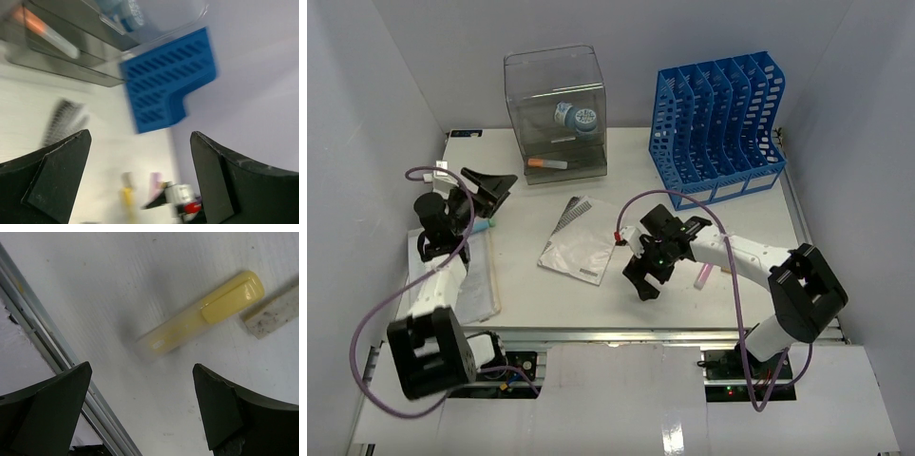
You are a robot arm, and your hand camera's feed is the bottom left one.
Question: After a 4 centimeters push forward along its pointing axis, is the end effector still shy of the metal rail @ (46, 353)? Return JSON.
Answer: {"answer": true}

Question: Is the yellow highlighter @ (200, 316) to the gripper's left or to its right? Return JSON.
Answer: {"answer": "right"}

